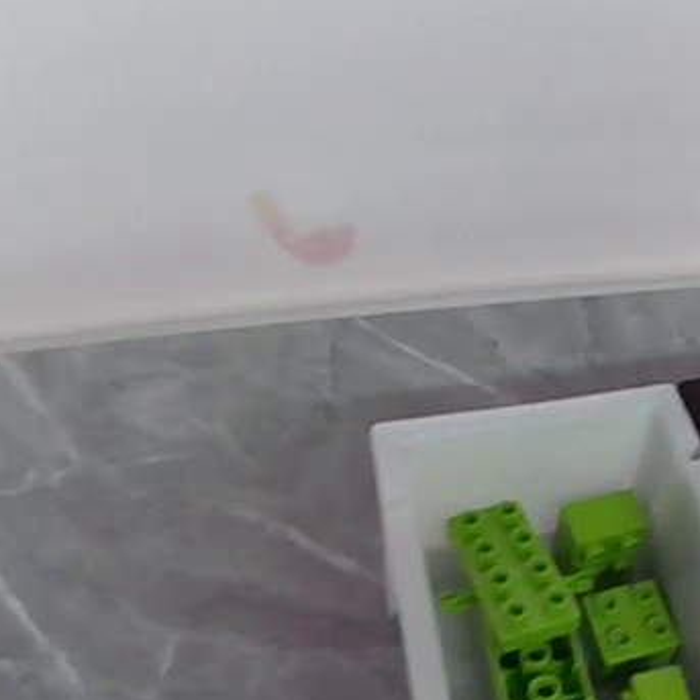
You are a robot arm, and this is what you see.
how wide is the bright green lego at (529, 605), more than 5 cm? (yes/no)
No.
i need the depth for the bright green lego at (529, 605)
Use centimeters.
30.8 cm.
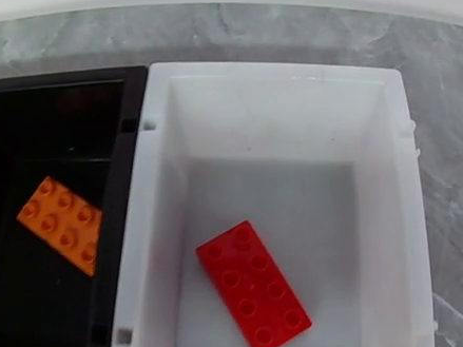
how wide is the red lego at (270, 316), more than 7 cm? (yes/no)
No.
i need the depth for the red lego at (270, 316)
Use centimeters.
20.7 cm.
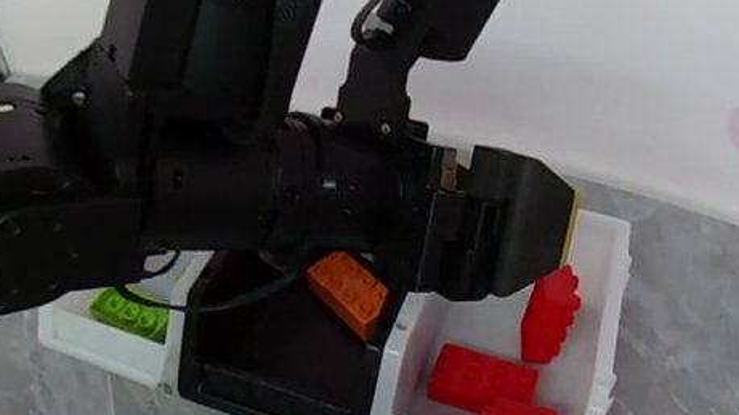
i need the depth for the red lego at (467, 378)
Use centimeters.
40.0 cm.
